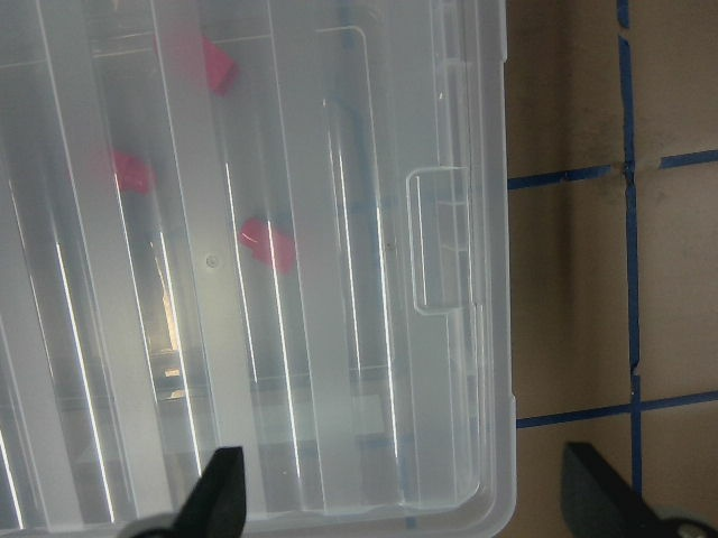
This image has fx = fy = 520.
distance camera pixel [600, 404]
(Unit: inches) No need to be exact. 21 in
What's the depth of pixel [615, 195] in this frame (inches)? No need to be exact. 19 in
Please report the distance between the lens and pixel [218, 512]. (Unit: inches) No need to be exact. 5 in
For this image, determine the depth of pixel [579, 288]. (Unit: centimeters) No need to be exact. 50 cm
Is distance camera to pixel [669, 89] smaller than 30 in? yes
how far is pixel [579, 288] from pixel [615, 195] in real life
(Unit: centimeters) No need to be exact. 9 cm
